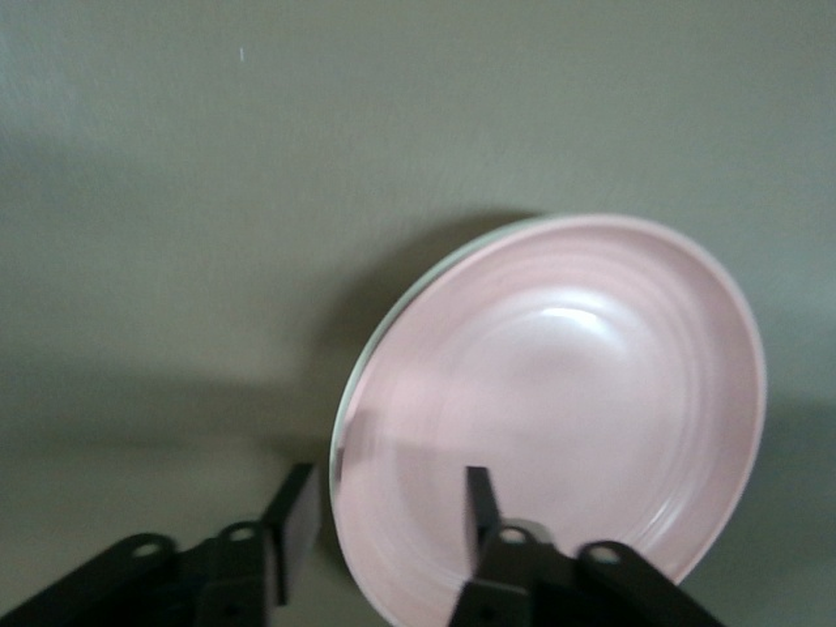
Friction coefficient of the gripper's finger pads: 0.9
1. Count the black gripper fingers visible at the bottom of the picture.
There are two black gripper fingers.
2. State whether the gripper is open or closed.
It is open.
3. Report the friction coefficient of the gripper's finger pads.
The friction coefficient of the gripper's finger pads is 0.9.
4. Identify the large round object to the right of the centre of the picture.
It is a pink plate with a pale rim showing behind it.
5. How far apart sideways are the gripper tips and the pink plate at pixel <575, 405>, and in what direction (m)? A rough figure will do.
0.08 m right
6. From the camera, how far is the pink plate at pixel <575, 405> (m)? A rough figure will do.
0.23 m
